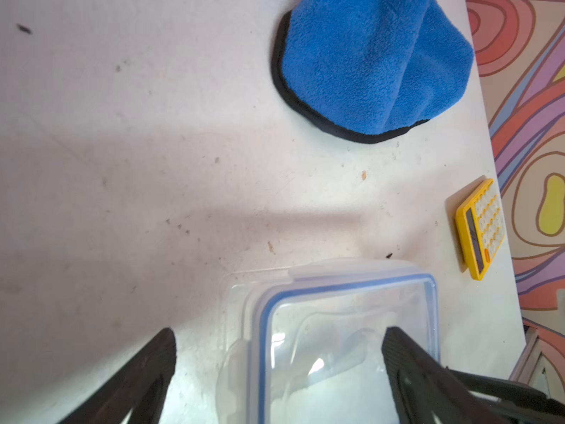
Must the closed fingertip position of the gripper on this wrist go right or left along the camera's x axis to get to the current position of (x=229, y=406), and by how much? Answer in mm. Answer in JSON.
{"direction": "left", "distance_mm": 29}

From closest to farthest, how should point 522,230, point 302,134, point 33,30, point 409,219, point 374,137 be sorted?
point 33,30 → point 302,134 → point 374,137 → point 409,219 → point 522,230

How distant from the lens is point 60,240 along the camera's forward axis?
0.102 metres

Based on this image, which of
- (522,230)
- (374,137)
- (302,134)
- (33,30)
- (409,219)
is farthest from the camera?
(522,230)

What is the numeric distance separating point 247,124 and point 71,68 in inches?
3.48

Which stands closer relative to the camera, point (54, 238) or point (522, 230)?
point (54, 238)

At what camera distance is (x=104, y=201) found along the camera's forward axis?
111 mm

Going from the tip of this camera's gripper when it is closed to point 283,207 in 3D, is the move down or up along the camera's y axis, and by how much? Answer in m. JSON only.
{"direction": "up", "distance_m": 0.052}

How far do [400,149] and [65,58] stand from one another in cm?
26.0

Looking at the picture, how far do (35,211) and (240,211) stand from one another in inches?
3.64

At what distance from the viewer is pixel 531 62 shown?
36.6 cm

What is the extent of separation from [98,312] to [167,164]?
0.073 meters

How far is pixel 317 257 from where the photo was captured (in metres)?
0.177

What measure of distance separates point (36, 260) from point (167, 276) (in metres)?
0.052

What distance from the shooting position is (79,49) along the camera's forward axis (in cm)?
10.9

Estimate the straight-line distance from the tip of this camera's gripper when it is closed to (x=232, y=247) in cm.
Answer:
6.3

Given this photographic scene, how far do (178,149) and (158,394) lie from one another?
0.342ft

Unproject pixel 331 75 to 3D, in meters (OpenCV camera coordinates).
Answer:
(0.038, -0.099, 0.183)

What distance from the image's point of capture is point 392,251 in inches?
8.84

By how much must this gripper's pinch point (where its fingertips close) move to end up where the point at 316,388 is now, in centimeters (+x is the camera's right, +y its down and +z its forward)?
(2.4, 6.0, 6.4)

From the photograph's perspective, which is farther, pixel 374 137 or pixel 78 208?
pixel 374 137

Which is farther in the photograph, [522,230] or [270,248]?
[522,230]

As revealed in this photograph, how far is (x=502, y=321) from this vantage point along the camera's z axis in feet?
1.155

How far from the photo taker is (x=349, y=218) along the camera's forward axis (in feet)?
0.648

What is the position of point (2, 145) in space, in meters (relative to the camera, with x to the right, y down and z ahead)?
(-0.114, -0.025, 0.094)

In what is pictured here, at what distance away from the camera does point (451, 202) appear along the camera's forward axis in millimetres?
292

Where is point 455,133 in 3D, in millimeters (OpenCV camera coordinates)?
(224, -96, 311)
